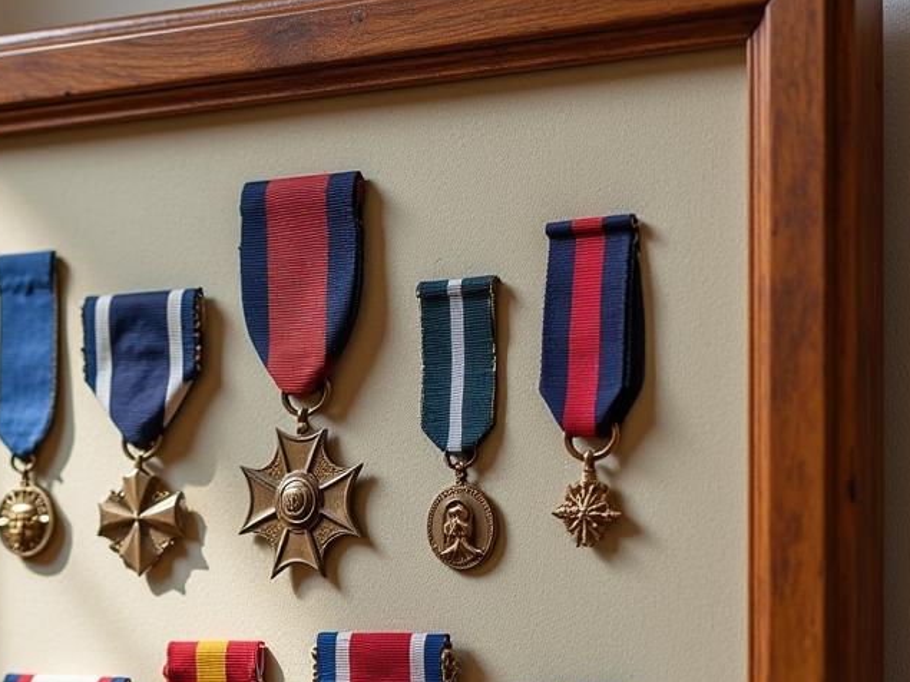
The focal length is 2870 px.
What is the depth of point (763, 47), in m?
0.70
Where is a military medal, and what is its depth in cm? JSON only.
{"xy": [303, 350], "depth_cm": 75.3}
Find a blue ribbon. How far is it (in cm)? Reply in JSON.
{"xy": [26, 348], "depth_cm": 79.7}
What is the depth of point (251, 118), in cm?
76.6
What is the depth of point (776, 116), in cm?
69.3
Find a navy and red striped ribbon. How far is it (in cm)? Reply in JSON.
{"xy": [594, 323], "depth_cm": 72.0}
